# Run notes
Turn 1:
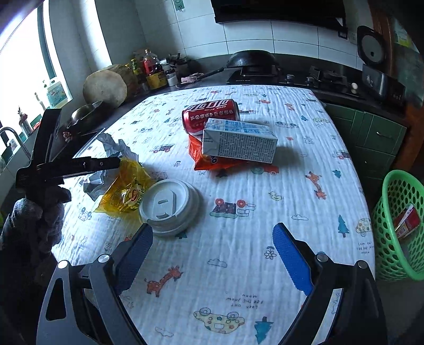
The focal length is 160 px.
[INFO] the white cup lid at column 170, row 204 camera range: 20.9 centimetres.
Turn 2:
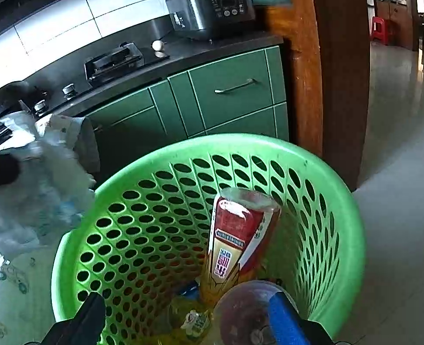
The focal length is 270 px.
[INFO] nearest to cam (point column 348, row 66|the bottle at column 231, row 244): The bottle at column 231, row 244.
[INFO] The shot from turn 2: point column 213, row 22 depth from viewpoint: 78.8 centimetres.
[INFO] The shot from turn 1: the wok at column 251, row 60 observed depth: 67.8 centimetres.
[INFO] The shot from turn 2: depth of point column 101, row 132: 72.3 centimetres.
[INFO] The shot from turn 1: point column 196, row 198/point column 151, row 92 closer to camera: Point column 196, row 198.
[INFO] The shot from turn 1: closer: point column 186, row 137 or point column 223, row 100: Point column 223, row 100.
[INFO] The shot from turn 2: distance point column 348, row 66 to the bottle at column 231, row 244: 83.2 centimetres.
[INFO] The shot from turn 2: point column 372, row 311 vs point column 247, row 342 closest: Point column 247, row 342.
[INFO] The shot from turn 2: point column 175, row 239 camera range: 36.3 centimetres.
